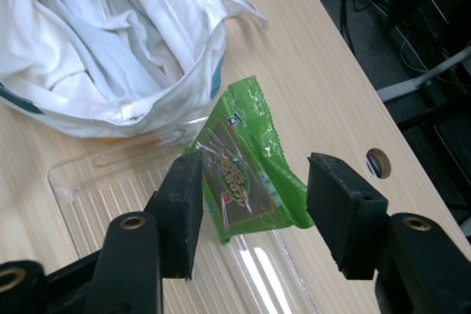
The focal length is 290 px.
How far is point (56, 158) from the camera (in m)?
0.287
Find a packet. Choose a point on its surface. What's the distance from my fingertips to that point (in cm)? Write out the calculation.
Where the fingertips would meet: pixel (253, 173), depth: about 11.2 cm
Packet: pixel (246, 173), depth: about 22.3 cm
Ahead = object depth - fingertip depth = 22.3 - 11.2 = 11.1 cm
Right of the fingertips: about 0.3 cm
Down from the fingertips: about 0.6 cm
Straight-line distance = sqrt(ahead^2 + right^2 + down^2) = sqrt(11.1^2 + 0.3^2 + 0.6^2) = 11.1 cm
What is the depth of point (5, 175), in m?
0.268
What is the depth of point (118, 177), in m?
0.301
